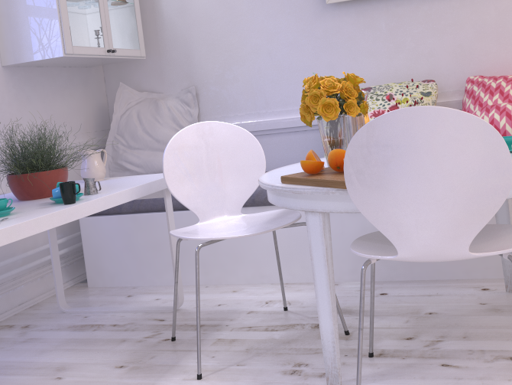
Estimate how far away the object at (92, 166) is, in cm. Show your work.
Endpoints: (97, 150), (97, 180)
True span ~ 14.3 cm
Span in the image = 180 - 150 = 30 px
Focal length ~ 680 px
Depth = focal length * true span / span in the image = 680 * 14.3 / 30 = 324.1 cm
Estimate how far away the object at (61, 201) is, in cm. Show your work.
Endpoints: (51, 199), (83, 194)
True span ~ 12.0 cm
Span in the image = sqrt((83 - 51)**2 + (199 - 194)**2) = 32 px
Depth = focal length * true span / span in the image = 680 * 12.0 / 32 = 255.0 cm
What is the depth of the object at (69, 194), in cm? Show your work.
Endpoints: (69, 181), (69, 204)
True span ~ 8.2 cm
Span in the image = 204 - 181 = 23 px
Depth = focal length * true span / span in the image = 680 * 8.2 / 23 = 242.4 cm
